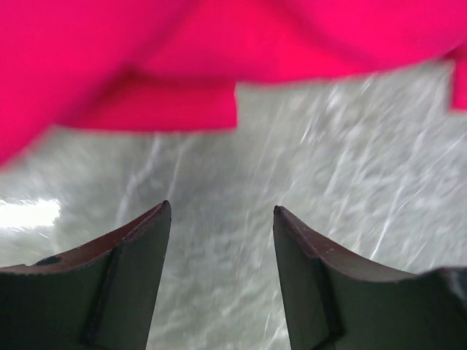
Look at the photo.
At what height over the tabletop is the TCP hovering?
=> ~8.1 centimeters
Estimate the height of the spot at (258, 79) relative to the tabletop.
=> ~1.7 centimeters
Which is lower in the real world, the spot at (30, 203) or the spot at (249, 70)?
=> the spot at (30, 203)
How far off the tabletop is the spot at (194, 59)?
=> ~3.1 centimeters
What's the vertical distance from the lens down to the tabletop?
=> ~21.4 centimeters
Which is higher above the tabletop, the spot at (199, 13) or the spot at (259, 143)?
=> the spot at (199, 13)
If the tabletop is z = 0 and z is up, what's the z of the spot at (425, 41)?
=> ~4.0 centimeters
